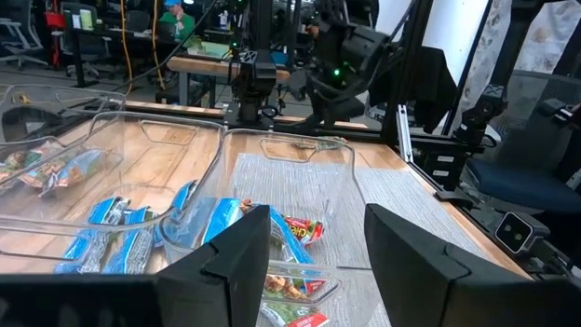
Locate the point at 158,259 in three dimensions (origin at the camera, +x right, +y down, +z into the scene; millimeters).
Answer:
(-134, 97, 304)

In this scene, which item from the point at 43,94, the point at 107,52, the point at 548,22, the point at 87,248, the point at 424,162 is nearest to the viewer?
the point at 87,248

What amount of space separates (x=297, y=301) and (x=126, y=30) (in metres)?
3.241

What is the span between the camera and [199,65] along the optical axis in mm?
2061

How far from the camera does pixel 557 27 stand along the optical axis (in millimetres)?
1988

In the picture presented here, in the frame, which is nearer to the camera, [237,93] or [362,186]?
[362,186]

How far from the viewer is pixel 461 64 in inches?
119.58

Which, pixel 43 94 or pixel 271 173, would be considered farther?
pixel 43 94

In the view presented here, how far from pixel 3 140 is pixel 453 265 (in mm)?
743

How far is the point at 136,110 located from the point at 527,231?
886mm

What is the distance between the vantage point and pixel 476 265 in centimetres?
6.2

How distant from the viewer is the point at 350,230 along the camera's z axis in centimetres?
40.7

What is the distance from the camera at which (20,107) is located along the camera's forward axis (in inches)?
23.24

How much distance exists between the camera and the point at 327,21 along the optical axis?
516mm

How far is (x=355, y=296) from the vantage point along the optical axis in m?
0.298

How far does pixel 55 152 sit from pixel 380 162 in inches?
24.45

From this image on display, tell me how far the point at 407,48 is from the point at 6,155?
31.31 inches

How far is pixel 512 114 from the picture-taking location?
1.896m

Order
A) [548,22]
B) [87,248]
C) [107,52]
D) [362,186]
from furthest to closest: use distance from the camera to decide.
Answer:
[107,52] > [548,22] > [362,186] > [87,248]

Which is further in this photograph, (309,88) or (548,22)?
(548,22)

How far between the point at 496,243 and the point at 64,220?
0.563m

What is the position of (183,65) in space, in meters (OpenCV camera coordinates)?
(-0.729, -0.668, 2.067)

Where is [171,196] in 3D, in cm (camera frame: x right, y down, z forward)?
(-17.3, 4.8, 43.9)
